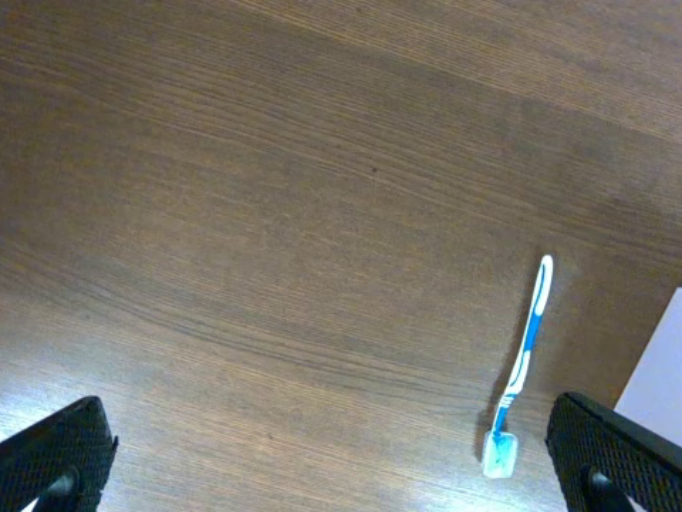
Query: Give me the range from the camera to the spot at pixel (674, 425). (in meters)
Result: about 0.326 m
Query: What's the z-distance of the spot at pixel (596, 340) from the camera, in meters?
Result: about 0.392 m
Query: Estimate the camera's range to the spot at pixel (500, 471). (in meters)
Result: about 0.395 m
Query: Camera distance of the spot at pixel (273, 150), in meters?
Result: about 0.376 m
Query: How far away does the spot at pixel (402, 480) sit from the point where this was shot, in meters?
Result: about 0.396 m
